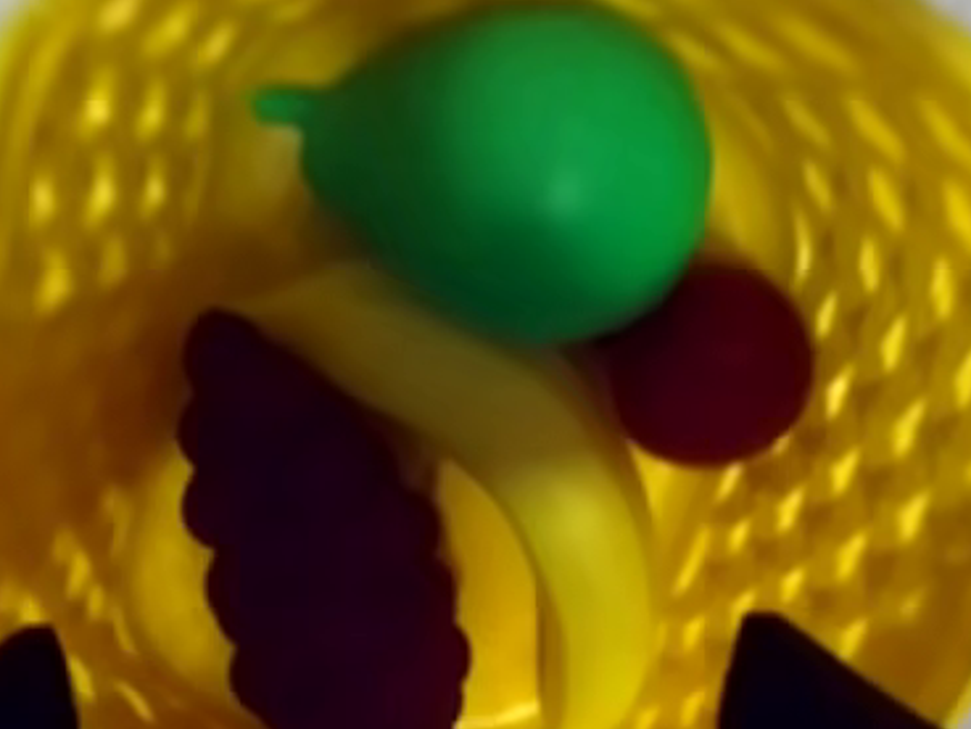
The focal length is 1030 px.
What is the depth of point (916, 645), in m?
0.181
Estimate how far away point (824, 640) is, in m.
0.202
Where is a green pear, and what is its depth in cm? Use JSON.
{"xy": [529, 165], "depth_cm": 16.5}
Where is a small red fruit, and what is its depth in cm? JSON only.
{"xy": [711, 363], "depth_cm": 20.2}
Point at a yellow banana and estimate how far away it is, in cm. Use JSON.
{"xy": [542, 487], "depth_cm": 21.6}
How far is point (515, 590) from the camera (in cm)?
24.2
